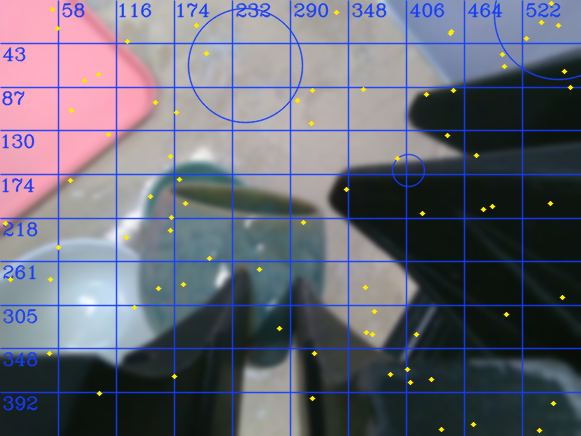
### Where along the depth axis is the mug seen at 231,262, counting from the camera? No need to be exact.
16 centimetres.

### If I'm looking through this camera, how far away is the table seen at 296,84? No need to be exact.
42 centimetres.

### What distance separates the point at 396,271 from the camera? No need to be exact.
43 centimetres.

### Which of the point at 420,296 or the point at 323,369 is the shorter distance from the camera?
The point at 323,369.

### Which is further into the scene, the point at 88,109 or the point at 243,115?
The point at 243,115.

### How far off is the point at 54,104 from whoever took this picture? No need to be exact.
32 centimetres.

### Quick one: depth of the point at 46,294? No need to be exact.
29 centimetres.

